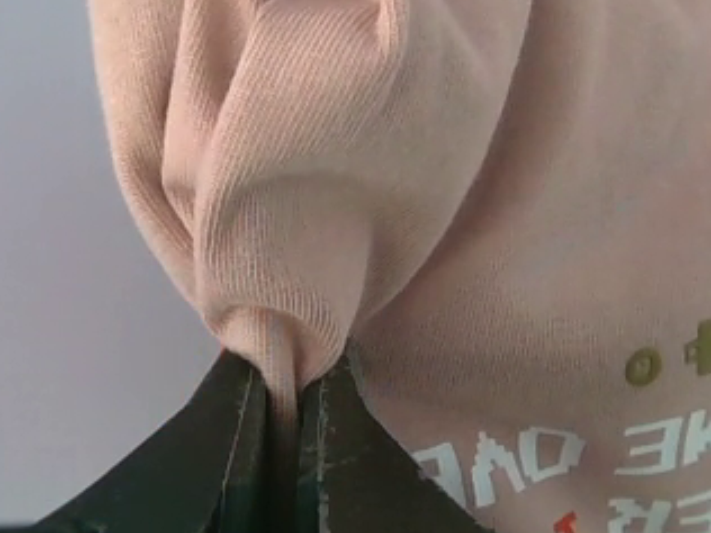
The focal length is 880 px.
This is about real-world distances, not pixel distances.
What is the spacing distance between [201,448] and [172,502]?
14 millimetres

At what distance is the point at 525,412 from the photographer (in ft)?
0.477

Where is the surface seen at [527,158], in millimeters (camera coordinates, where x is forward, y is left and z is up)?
(138, -27, 17)

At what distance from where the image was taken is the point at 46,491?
41.9cm

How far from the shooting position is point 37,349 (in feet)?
1.385

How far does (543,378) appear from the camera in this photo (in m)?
0.144

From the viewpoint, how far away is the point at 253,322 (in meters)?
0.116

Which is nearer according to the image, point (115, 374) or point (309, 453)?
point (309, 453)

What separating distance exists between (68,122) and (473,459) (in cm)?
35.8

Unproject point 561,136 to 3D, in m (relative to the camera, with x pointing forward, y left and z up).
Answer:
(0.138, -0.033, 0.021)

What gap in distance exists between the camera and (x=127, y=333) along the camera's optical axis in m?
0.453

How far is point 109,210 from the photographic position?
453 millimetres

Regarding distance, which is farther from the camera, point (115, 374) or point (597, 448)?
point (115, 374)

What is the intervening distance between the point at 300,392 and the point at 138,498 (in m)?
0.034

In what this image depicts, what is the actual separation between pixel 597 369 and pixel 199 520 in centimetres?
9.0

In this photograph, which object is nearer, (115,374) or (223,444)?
(223,444)

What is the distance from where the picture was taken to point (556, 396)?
14.6 cm

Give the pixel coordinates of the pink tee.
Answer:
(624,241)
